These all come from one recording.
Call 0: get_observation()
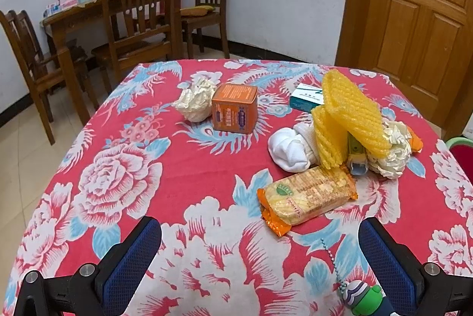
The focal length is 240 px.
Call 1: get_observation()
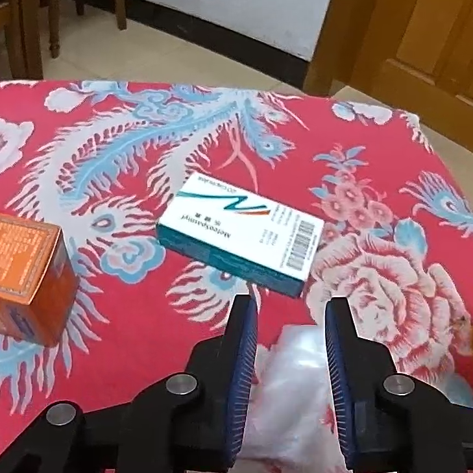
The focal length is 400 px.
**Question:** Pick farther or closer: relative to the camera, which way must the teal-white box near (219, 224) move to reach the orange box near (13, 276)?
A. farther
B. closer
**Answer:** B

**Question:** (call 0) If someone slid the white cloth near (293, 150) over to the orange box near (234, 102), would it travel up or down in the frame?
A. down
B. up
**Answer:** B

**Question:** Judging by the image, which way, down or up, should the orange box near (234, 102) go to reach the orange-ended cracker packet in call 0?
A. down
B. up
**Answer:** A

